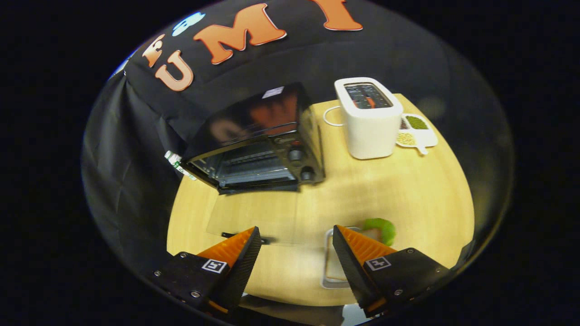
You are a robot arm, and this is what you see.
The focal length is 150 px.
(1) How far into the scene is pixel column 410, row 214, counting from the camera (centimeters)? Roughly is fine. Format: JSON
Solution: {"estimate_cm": 23}
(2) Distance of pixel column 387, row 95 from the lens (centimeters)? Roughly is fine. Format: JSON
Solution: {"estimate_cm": 24}
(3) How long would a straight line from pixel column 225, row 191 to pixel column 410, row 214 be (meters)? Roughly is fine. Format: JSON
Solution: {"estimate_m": 0.49}
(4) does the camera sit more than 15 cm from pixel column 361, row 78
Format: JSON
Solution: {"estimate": true}
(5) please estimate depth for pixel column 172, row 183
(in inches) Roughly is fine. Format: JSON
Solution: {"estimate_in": 31}
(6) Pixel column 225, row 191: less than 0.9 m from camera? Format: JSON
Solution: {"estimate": true}
